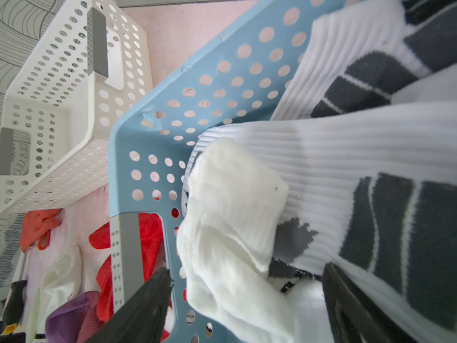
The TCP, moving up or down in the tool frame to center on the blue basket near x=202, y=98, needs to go 6.8 centimetres up.
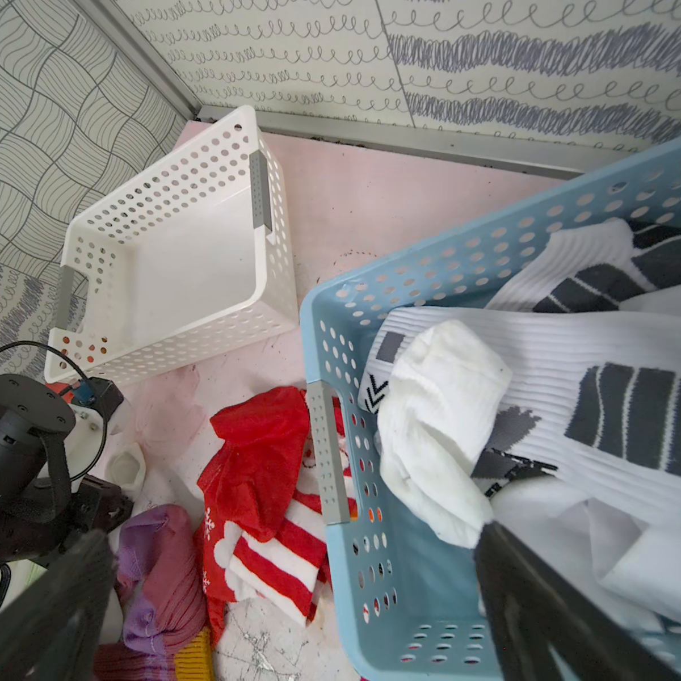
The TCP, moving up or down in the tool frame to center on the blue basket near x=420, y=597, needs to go 16.5 centimetres down.
